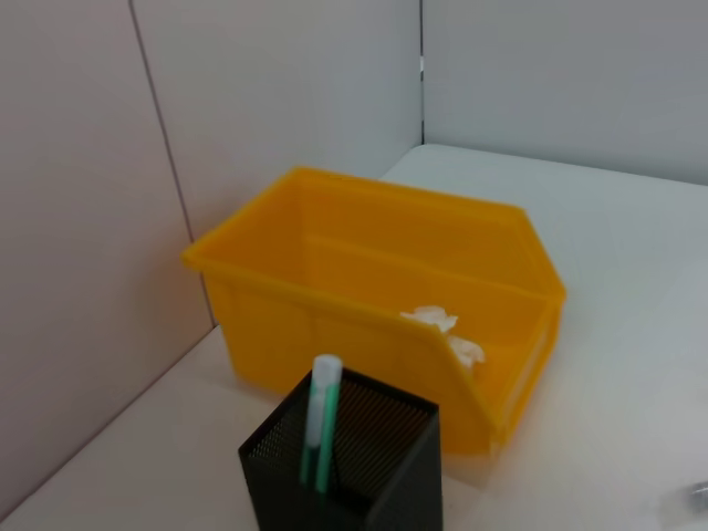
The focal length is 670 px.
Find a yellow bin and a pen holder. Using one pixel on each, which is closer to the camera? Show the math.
Yellow bin: pixel (313, 270), depth ≈ 56.0 cm
Pen holder: pixel (406, 431), depth ≈ 34.8 cm
Compare the depths: 34.8 < 56.0
Closer to the camera: pen holder
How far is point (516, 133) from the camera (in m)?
0.767
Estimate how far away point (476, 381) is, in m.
0.472
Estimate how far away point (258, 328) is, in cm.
44.7
